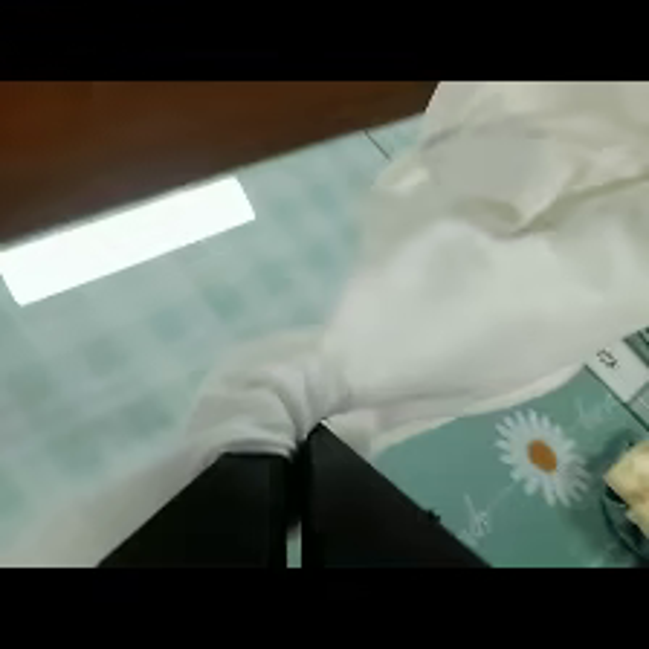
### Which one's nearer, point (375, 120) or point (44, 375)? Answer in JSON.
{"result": "point (44, 375)"}

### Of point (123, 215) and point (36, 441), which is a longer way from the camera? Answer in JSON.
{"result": "point (123, 215)"}

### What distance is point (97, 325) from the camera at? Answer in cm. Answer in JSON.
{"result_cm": 72.2}

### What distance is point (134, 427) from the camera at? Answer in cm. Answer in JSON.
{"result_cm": 67.2}

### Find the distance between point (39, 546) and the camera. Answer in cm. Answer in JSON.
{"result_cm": 58.3}

